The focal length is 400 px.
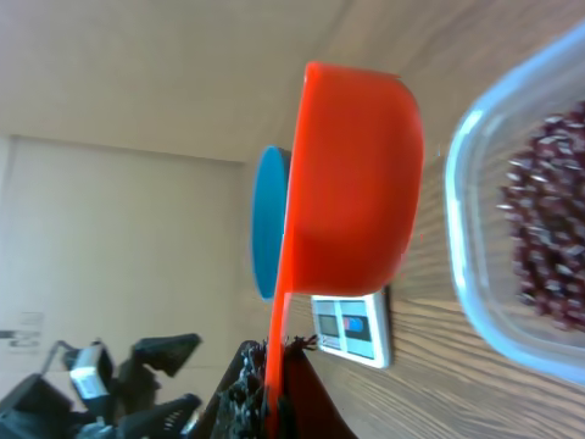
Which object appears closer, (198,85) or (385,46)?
(385,46)

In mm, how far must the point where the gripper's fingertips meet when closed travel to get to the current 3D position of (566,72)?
145

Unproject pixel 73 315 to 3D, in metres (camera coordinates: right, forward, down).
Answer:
(-0.587, 1.040, 0.257)

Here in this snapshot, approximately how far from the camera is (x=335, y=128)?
88mm

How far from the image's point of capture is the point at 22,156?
1.002 m

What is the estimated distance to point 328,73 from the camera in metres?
0.091

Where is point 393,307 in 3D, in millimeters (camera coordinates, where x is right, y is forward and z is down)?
(93, 371, 82)

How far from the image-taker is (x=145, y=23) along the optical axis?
55.9 cm

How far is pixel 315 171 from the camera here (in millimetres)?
87

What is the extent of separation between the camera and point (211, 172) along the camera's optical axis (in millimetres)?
1171

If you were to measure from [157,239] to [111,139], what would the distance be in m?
0.299

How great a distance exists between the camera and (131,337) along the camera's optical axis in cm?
108.7

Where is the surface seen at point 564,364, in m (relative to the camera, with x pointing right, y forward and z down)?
(0.096, 0.141, 0.051)

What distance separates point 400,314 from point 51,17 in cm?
60.7

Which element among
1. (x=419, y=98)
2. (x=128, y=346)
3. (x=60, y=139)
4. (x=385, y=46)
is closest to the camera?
(x=419, y=98)

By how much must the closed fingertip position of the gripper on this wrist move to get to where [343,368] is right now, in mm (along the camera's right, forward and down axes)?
(62, 370, 140)

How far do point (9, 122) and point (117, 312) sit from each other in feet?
1.801

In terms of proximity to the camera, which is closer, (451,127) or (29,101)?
(451,127)

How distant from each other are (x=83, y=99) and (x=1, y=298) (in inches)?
23.19

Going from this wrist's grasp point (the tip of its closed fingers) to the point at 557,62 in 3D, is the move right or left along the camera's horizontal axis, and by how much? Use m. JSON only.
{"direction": "right", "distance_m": 0.098}

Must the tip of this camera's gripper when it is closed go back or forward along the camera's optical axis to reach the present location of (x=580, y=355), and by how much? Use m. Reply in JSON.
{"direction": "forward", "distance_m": 0.040}

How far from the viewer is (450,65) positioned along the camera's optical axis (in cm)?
31.2

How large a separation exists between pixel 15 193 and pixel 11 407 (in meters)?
0.769

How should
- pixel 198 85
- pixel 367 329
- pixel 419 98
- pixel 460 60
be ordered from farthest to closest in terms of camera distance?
pixel 198 85 → pixel 367 329 → pixel 419 98 → pixel 460 60

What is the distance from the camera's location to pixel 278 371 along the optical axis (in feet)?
0.244

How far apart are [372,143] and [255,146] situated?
0.958 metres

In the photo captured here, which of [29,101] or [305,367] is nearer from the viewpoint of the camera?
[305,367]
